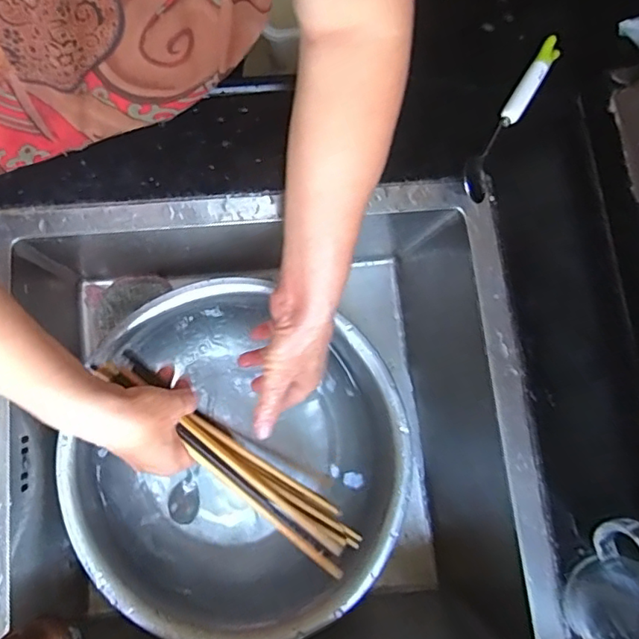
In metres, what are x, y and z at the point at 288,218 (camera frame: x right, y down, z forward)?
(-0.027, -0.083, 0.426)

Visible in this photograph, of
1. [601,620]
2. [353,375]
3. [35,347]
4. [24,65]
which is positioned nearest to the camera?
[24,65]

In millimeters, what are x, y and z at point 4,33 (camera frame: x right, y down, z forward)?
(-154, -140, 232)

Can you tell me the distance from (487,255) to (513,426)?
141 millimetres

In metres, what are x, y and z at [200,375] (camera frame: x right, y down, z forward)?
(-0.133, 0.056, 0.585)

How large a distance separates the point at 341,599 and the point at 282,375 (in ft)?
0.78

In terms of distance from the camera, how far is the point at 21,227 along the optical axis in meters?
0.43

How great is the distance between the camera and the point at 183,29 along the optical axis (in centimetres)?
27.1

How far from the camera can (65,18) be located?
227 millimetres

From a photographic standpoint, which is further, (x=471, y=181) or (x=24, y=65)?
(x=471, y=181)

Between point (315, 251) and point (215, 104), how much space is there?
174 mm

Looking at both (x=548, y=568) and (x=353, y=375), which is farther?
(x=353, y=375)

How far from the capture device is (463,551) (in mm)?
579

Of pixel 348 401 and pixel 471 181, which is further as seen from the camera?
pixel 348 401

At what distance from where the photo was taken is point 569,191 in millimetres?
533

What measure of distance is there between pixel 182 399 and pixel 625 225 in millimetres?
393

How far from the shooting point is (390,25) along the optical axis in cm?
34.2

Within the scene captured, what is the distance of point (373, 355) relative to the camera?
1.905ft

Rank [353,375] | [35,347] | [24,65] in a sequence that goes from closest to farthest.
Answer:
[24,65] < [35,347] < [353,375]

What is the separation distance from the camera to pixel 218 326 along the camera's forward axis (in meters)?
0.58

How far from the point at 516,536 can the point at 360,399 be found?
191 mm

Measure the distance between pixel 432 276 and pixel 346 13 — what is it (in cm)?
31.2

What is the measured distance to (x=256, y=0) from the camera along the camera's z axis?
0.29m
